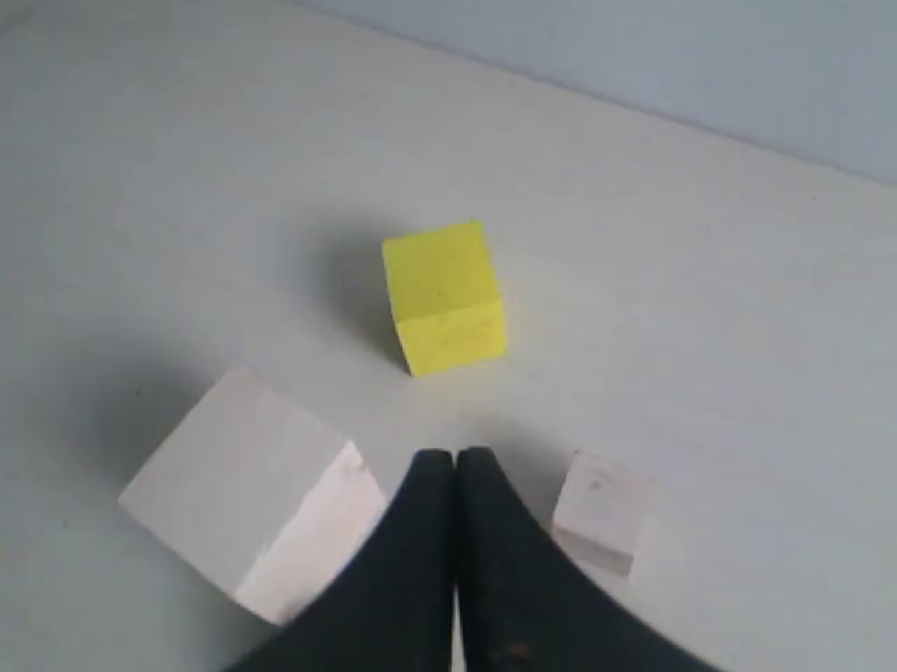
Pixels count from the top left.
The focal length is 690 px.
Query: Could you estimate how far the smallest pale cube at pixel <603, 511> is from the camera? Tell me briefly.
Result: Roughly 0.333 m.
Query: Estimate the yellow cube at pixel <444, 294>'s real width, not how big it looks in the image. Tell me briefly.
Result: Probably around 0.060 m.
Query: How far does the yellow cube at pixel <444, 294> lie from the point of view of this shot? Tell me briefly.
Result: Around 0.379 m.
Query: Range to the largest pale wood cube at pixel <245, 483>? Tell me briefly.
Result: It's 0.315 m away.
